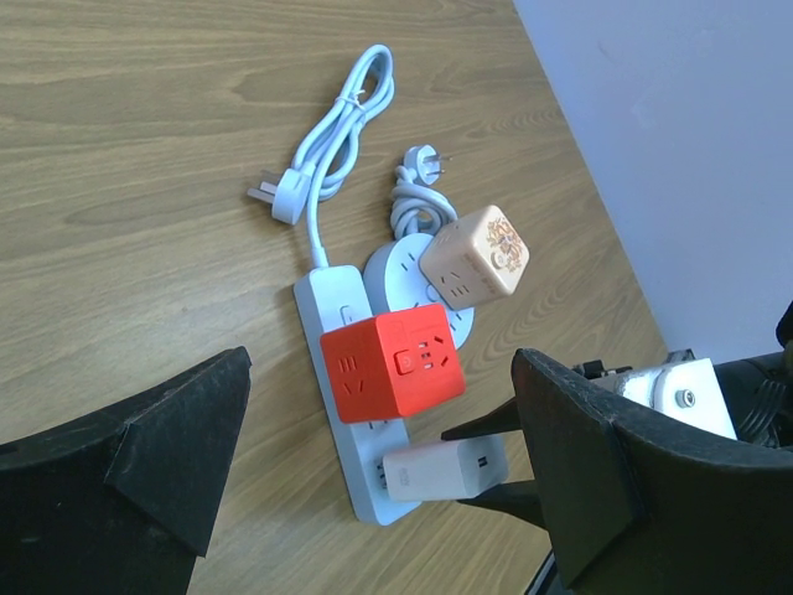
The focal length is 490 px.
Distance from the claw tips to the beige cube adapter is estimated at 8.4 inches.
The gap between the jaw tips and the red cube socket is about 4.7 inches.
